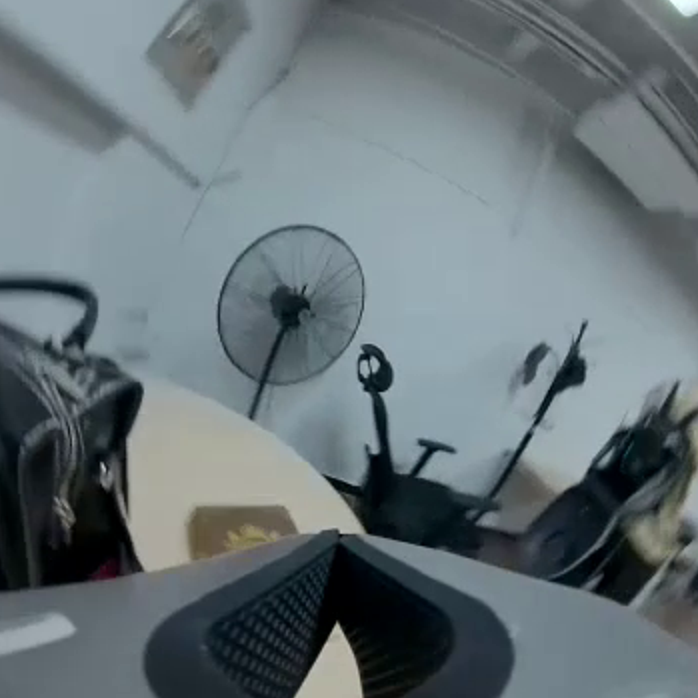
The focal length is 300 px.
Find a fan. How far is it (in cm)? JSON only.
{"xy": [293, 297], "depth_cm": 137.8}
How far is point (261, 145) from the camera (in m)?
1.46
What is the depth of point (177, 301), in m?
1.67
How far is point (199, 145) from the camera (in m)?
1.17
